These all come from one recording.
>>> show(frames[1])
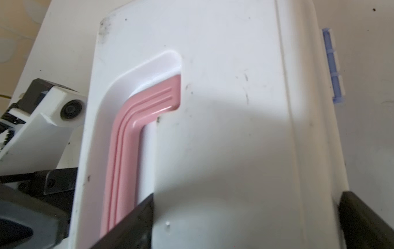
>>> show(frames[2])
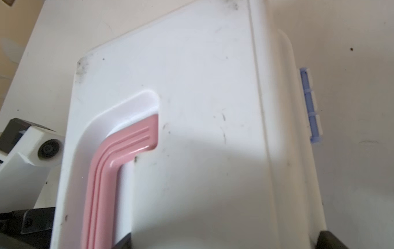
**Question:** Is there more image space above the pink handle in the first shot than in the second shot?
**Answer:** no

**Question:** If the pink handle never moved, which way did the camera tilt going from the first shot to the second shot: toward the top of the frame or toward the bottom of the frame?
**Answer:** toward the top of the frame

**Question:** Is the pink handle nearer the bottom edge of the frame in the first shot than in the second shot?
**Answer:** no

